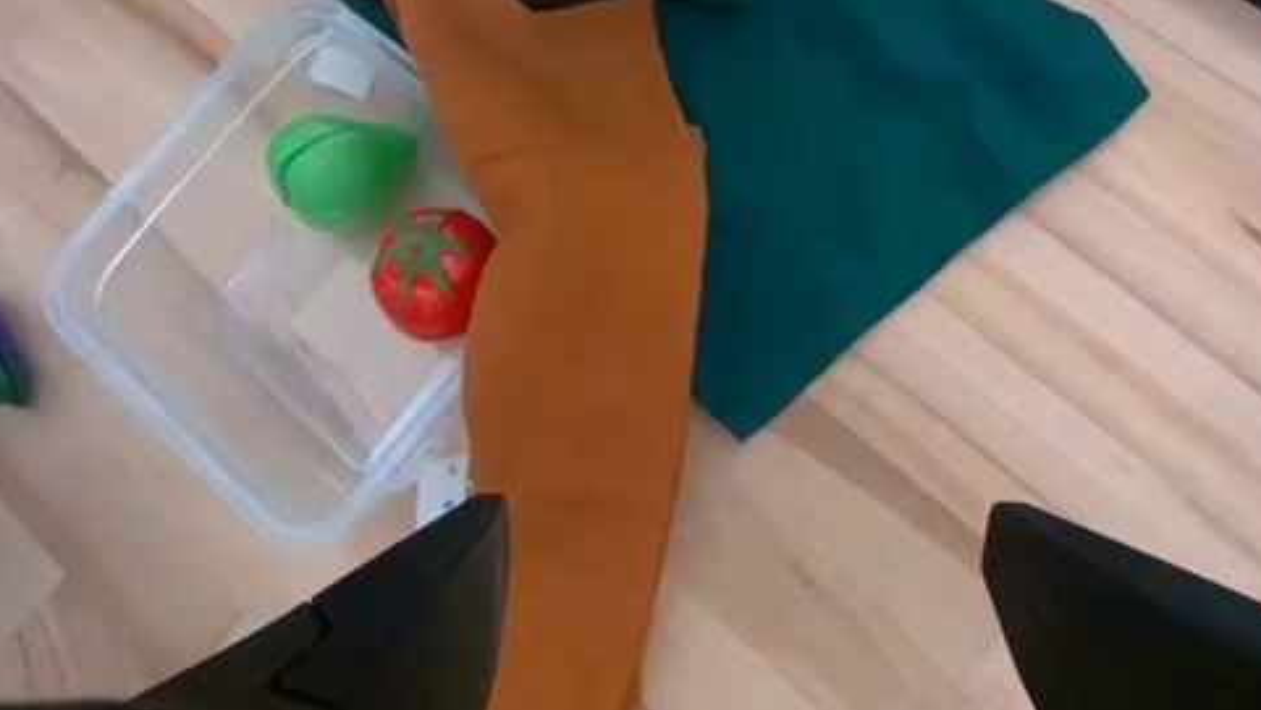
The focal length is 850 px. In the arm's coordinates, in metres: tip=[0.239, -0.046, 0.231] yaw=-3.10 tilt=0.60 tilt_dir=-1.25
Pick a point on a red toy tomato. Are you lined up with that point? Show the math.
Red toy tomato: pixel (433, 252)
Where the gripper would land if lowered vertically: (797, 565)
Error right in the picture ≈ -0.134 m
Error up in the picture ≈ 0.119 m
Picture right, in the arm's axes = (cos(yaw), sin(yaw)) = (cos(-3.10), sin(-3.10)) = (-0.999, -0.042)
Picture up, in the arm's axes = (-sin(yaw), cos(yaw)) = (0.042, -0.999)
Move = error right × picture right + error up × picture up = -0.134 × (-0.999, -0.042) + 0.119 × (0.042, -0.999) = (0.139, -0.113) m
Target = tip + move = (0.239, -0.046) + (0.139, -0.113) = (0.378, -0.159) m
Distance to move = √(0.139² + (-0.113)²) = 0.179 m
Lined up (within 0.02 m)? 0.179 ≥ 0.02, so no
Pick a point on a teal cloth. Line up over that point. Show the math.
Teal cloth: pixel (897, 93)
Where the gripper would land if lowered vertically: (797, 565)
Error right in the picture ≈ 0.049 m
Error up in the picture ≈ 0.199 m
Picture right, in the arm's axes = (cos(yaw), sin(yaw)) = (cos(-3.10), sin(-3.10)) = (-0.999, -0.042)
Picture up, in the arm's axes = (-sin(yaw), cos(yaw)) = (0.042, -0.999)
Move = error right × picture right + error up × picture up = 0.049 × (-0.999, -0.042) + 0.199 × (0.042, -0.999) = (-0.041, -0.201) m
Target = tip + move = (0.239, -0.046) + (-0.041, -0.201) = (0.198, -0.247) m
Distance to move = √((-0.041)² + (-0.201)²) = 0.205 m
Lined up before the move (within 0.02 m)? 0.205 ≥ 0.02, so no
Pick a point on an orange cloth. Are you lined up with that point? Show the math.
Orange cloth: pixel (567, 132)
Where the gripper would land if lowered vertically: (797, 565)
Error right in the picture ≈ -0.074 m
Error up in the picture ≈ 0.150 m
Picture right, in the arm's axes = (cos(yaw), sin(yaw)) = (cos(-3.10), sin(-3.10)) = (-0.999, -0.042)
Picture up, in the arm's axes = (-sin(yaw), cos(yaw)) = (0.042, -0.999)
Move = error right × picture right + error up × picture up = -0.074 × (-0.999, -0.042) + 0.150 × (0.042, -0.999) = (0.080, -0.147) m
Target = tip + move = (0.239, -0.046) + (0.080, -0.147) = (0.319, -0.193) m
Distance to move = √(0.080² + (-0.147)²) = 0.167 m
Lined up (within 0.02 m)? 0.167 ≥ 0.02, so no
